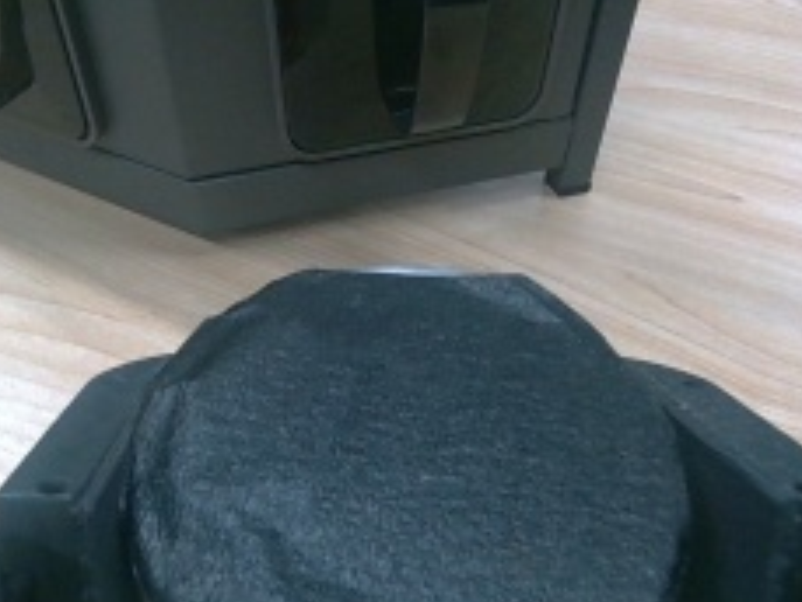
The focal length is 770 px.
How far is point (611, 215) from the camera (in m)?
0.303
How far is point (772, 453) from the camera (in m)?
0.076
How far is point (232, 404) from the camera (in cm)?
8.2
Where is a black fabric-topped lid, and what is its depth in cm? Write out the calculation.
Pixel: (411, 491)
Edges: (131, 492), (684, 506)
Apparent size = √((684 - 131)² + (506 - 492)²) = 553 px
True size ≈ 5.4 cm
Distance = focal length · true size / apparent size = 770 · 5.4 / 553 = 7.5 cm
